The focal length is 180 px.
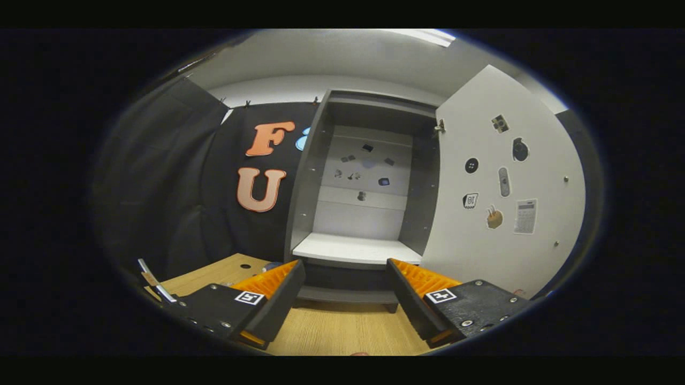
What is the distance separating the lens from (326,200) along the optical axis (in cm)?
72.5

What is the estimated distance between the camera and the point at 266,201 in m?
0.925

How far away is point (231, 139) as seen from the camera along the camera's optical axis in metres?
0.914

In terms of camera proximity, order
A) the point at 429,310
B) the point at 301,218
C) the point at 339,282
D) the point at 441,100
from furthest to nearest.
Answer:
the point at 441,100 > the point at 339,282 > the point at 301,218 > the point at 429,310

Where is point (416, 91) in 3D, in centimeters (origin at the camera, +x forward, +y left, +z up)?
(149.9, -84.1, 138.8)

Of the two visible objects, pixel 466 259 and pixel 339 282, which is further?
pixel 339 282

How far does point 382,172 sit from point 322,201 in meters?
0.302

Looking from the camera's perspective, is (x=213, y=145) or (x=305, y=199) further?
(x=213, y=145)

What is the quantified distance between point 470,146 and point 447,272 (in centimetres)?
31.4

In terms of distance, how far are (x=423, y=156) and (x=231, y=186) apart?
3.535 ft

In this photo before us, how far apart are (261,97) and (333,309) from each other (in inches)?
76.90

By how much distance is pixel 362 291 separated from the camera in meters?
0.555

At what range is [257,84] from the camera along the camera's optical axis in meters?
1.247

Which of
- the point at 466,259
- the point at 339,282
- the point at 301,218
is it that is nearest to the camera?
the point at 466,259

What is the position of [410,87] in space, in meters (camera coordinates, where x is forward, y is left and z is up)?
(1.520, -0.788, 1.474)

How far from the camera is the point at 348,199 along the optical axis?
727mm

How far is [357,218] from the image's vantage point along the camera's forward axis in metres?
0.728

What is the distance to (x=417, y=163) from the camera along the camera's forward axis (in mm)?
633

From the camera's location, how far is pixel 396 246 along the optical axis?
2.027 ft

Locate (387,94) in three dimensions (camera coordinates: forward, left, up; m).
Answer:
(0.485, -0.152, 0.405)

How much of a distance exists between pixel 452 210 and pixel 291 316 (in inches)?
25.97

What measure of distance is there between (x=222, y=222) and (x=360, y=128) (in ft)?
3.499

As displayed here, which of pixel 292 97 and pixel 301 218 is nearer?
pixel 301 218
